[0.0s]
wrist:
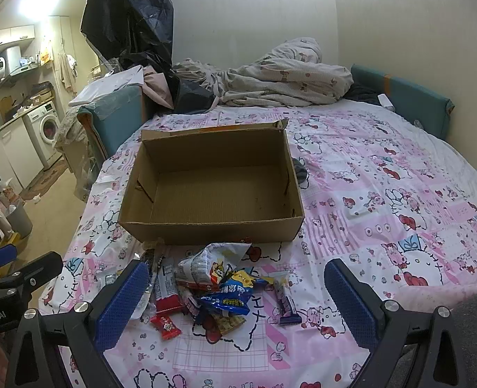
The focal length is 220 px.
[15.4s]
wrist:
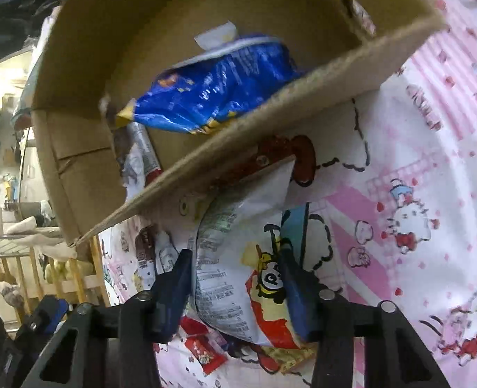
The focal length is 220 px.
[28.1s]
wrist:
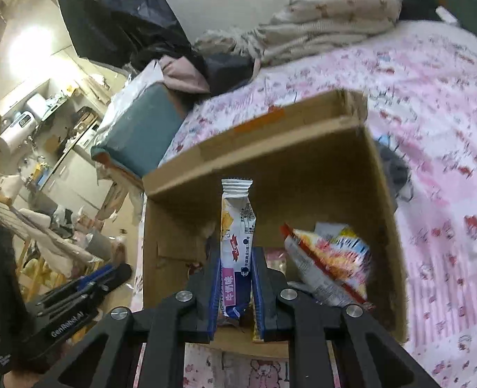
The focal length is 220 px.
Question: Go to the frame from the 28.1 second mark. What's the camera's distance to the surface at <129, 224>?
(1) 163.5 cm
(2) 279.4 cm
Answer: (1)

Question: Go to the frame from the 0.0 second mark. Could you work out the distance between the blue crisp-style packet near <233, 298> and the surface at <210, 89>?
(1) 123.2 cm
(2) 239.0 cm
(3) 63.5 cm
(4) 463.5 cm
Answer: (1)

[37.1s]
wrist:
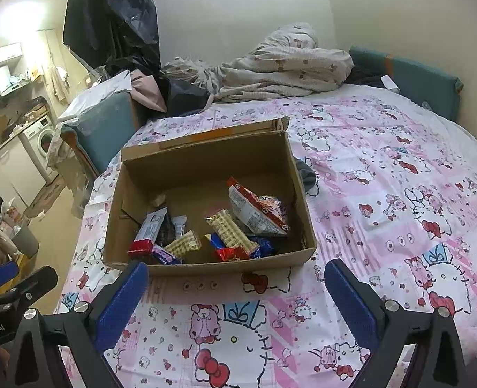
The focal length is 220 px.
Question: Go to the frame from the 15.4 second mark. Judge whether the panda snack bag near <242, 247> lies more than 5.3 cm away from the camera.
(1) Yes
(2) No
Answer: (1)

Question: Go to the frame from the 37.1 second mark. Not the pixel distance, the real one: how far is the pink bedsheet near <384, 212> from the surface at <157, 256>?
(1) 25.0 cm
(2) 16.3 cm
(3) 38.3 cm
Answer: (3)

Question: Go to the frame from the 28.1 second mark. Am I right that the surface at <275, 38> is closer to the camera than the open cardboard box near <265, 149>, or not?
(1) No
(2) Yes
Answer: (1)

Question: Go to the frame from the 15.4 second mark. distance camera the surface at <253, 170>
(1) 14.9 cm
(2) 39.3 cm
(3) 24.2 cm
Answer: (1)

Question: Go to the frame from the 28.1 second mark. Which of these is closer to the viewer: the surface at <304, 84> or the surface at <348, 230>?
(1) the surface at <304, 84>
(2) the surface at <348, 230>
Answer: (2)

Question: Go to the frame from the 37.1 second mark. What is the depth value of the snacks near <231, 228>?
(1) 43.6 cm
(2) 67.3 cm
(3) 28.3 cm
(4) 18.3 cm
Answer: (3)

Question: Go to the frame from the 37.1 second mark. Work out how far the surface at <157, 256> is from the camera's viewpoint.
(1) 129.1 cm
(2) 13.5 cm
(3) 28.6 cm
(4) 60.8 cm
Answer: (3)

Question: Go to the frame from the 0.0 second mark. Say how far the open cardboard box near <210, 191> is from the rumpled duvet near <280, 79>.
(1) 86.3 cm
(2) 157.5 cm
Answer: (1)

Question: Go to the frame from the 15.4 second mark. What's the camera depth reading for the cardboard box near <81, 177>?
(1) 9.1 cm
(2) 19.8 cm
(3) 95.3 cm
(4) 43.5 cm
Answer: (2)

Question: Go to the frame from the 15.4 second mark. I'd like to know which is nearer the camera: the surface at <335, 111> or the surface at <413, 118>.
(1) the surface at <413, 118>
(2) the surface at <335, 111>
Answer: (1)

